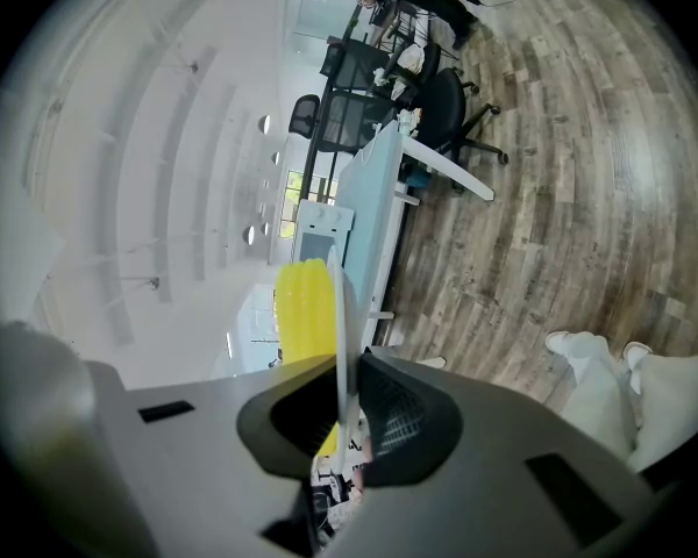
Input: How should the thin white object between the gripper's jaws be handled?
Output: Keep a steady, gentle grip on it so it doesn't slip or crack.
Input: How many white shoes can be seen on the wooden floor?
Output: There are two white shoes on the floor.
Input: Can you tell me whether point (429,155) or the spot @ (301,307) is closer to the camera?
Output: The spot @ (301,307).
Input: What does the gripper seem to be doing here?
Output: Holding a thin white object
